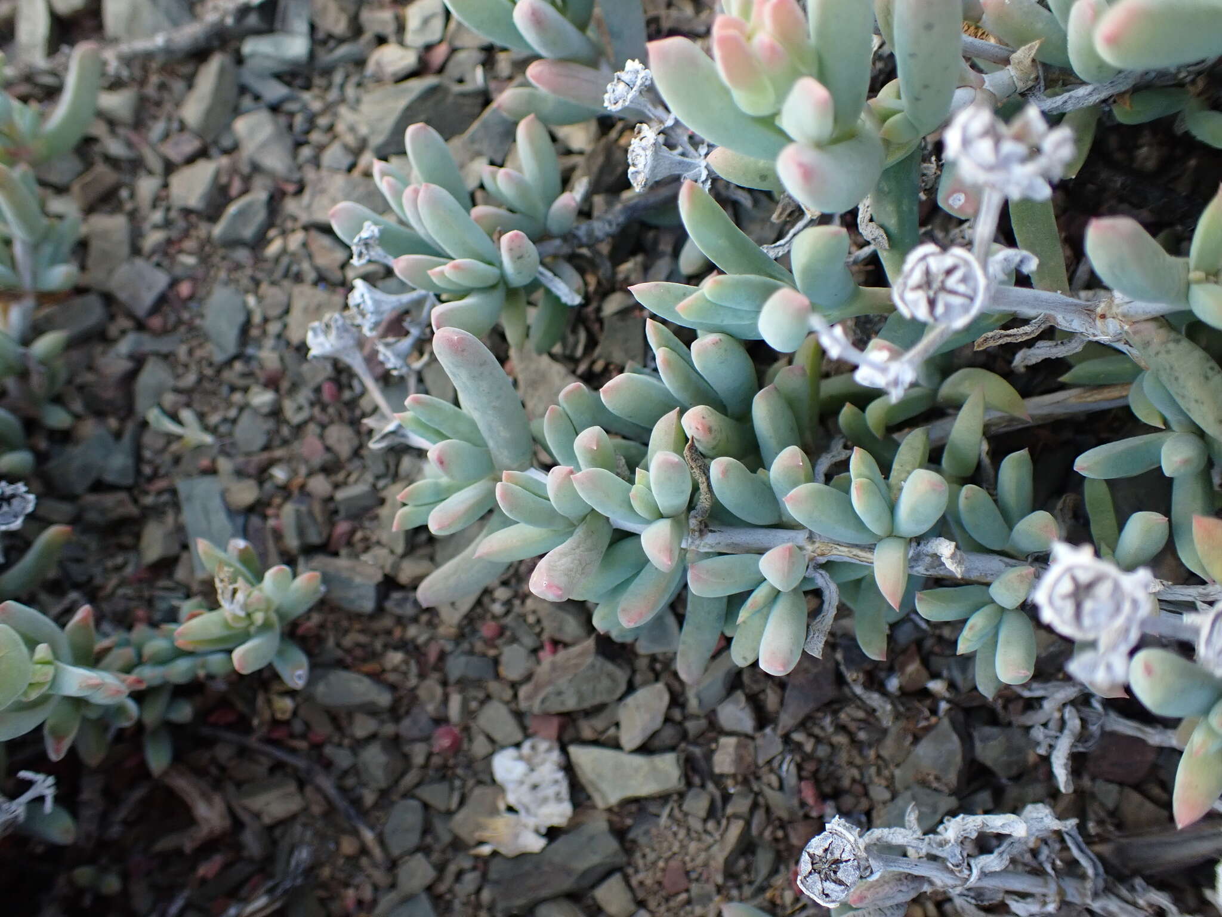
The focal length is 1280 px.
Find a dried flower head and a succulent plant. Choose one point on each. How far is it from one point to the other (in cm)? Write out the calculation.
Dried flower head: at (1008, 151), depth ~ 11.1 cm
Succulent plant: at (475, 235), depth ~ 17.5 cm
Difference across the image ~ 5.3 cm
Depth difference = 17.5 - 11.1 = 6.4 cm
Total distance = sqrt(difference across the image**2 + depth difference**2) = sqrt(5.3**2 + 6.4**2) = 8.3 cm
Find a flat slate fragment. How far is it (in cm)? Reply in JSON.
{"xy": [625, 774], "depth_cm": 19.2}
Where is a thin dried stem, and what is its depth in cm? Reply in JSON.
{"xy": [313, 779], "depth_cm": 20.3}
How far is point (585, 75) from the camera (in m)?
0.181
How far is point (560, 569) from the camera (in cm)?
15.4
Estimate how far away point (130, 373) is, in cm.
22.4
